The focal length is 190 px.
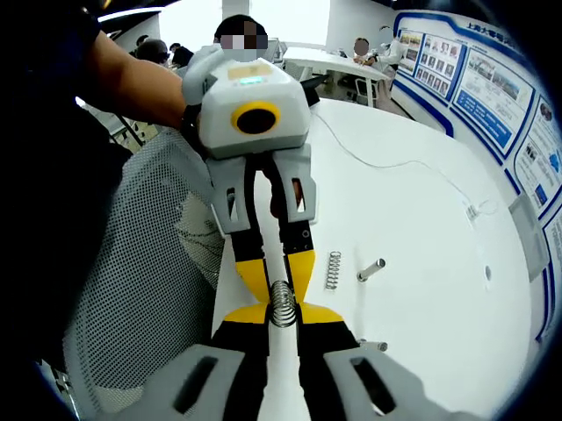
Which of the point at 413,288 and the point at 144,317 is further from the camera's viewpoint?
the point at 413,288

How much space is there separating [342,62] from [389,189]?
2.090 meters

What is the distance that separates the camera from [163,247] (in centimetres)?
19.0

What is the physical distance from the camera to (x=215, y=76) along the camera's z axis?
0.082 meters

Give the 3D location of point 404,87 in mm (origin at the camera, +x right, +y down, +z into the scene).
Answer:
(2394, -2576, 2419)

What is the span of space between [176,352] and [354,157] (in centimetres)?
48.5

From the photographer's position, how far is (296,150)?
5.54 inches

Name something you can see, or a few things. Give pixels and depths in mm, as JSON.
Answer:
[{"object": "metal pin", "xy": [371, 269], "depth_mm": 204}]

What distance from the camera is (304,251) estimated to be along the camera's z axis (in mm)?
134

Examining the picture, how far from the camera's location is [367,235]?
276 mm

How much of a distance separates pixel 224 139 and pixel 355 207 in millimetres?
257

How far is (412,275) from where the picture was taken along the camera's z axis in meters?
0.236

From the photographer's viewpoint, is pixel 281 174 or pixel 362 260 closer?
pixel 281 174

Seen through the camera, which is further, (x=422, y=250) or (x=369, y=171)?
(x=369, y=171)

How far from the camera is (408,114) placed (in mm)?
2512

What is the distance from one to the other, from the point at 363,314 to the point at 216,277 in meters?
0.222

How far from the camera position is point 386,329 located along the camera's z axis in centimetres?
19.2

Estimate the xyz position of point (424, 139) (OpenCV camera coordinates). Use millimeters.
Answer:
(529, -288, 505)
